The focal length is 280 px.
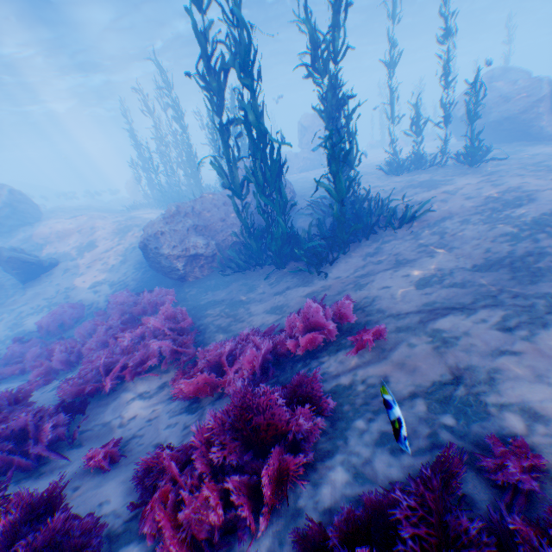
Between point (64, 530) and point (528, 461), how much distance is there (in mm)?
2770

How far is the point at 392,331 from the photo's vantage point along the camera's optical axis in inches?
143

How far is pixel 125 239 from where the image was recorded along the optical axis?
13312mm

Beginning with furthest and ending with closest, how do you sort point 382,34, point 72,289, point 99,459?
1. point 382,34
2. point 72,289
3. point 99,459

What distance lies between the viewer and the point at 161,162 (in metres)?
20.9

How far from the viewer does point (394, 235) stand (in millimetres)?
6871

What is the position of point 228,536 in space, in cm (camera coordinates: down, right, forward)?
(173, -31, 183)

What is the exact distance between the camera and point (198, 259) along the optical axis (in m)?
9.60

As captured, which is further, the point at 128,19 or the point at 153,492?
the point at 128,19

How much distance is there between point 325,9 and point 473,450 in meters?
34.0

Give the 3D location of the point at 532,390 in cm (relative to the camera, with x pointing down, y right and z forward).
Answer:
(90, 202, 217)

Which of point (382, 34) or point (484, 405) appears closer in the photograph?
point (484, 405)

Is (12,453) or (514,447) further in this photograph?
(12,453)

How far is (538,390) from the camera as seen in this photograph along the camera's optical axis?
84.7 inches

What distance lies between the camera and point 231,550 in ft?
5.70

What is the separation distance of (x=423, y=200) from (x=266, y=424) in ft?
26.4

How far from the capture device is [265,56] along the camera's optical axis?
3275 centimetres

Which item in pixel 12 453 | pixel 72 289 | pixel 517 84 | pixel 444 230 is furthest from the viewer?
pixel 517 84

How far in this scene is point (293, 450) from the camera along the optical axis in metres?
2.14

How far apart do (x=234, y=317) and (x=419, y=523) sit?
211 inches

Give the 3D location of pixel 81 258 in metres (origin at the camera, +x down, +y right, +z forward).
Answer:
(-0.83, -9.10, 12.91)

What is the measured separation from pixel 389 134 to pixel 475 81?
4355mm

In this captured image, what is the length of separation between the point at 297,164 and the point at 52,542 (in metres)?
24.6
